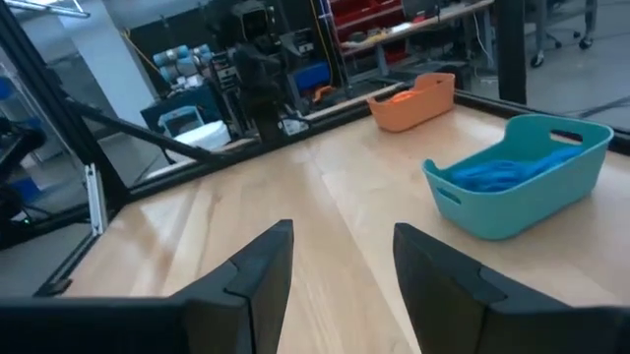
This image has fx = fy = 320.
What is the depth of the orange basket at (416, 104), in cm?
56.9
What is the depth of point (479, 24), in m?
3.434
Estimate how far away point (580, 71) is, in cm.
275.8
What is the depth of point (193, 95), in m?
3.135
